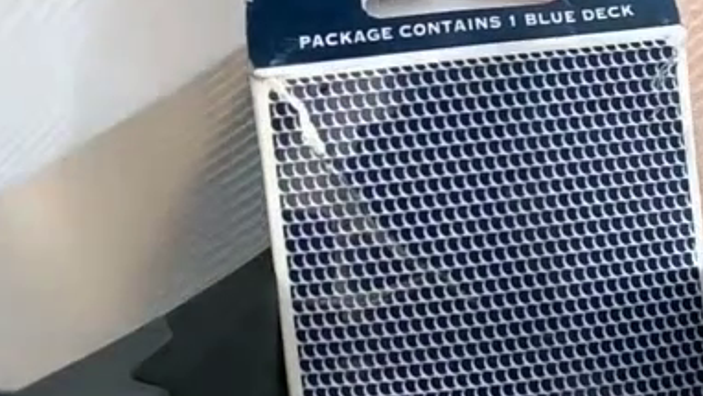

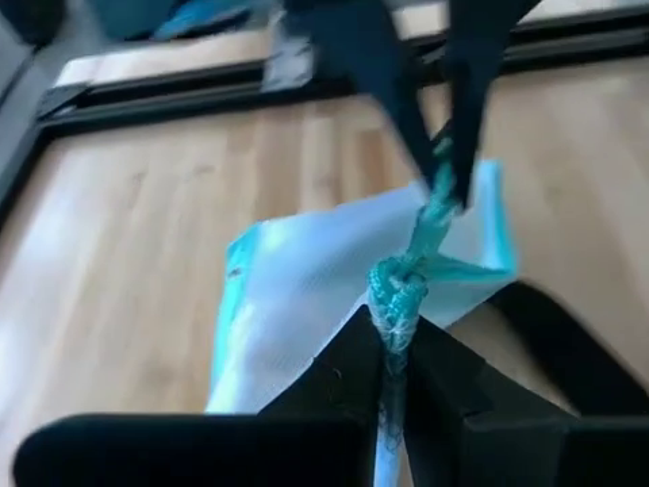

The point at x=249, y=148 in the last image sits forty-nine centimetres from the camera.
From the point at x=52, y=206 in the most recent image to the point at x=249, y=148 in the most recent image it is twenty-three centimetres.
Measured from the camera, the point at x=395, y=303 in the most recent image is ten centimetres away.
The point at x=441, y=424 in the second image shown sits seven centimetres from the camera.
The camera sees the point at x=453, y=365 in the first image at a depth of ten centimetres.
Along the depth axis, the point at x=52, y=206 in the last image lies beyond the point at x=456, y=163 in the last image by thirty-five centimetres.
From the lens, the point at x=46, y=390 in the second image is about thirty-six centimetres away.
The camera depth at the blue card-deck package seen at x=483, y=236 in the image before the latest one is nine centimetres.
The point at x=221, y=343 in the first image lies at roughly seven centimetres from the camera.
